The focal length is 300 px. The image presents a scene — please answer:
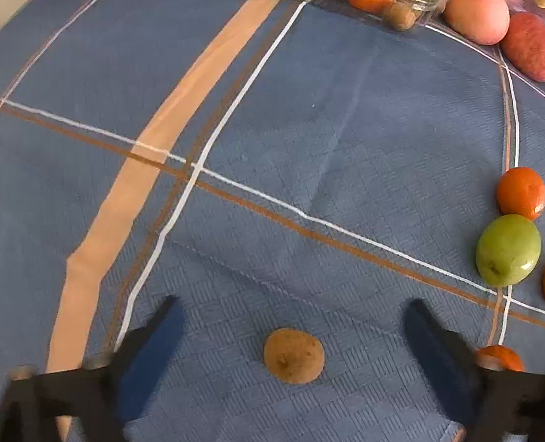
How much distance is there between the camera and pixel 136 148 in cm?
16.1

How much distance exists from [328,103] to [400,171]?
0.060m

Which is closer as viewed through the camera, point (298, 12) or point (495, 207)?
point (495, 207)

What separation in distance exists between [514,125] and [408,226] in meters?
0.148

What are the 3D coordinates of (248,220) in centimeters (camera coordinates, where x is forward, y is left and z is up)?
(14.9, 1.2, 0.0)

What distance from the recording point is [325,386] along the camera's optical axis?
4.96 inches

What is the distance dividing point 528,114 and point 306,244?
234mm

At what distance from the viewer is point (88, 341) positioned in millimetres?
128

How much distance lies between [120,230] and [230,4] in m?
0.203

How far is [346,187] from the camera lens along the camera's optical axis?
0.156 metres

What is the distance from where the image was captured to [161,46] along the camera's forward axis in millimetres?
189

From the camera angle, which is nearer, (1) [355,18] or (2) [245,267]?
(2) [245,267]

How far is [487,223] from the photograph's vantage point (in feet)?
0.498

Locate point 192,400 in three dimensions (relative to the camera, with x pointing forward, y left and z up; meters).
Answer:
(0.122, 0.039, -0.085)

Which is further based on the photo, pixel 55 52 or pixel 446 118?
pixel 55 52

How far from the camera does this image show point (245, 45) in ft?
0.617

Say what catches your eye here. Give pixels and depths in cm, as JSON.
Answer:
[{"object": "blue checked tablecloth", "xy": [286, 116], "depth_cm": 16.9}]

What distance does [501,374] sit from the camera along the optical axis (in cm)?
5.4
